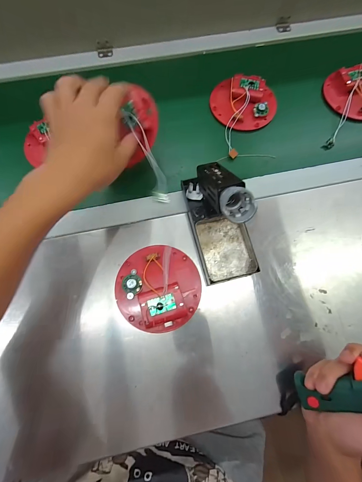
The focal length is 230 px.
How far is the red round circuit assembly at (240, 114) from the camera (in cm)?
43.1
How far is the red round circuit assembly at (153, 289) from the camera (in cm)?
33.4
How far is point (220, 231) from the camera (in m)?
0.274
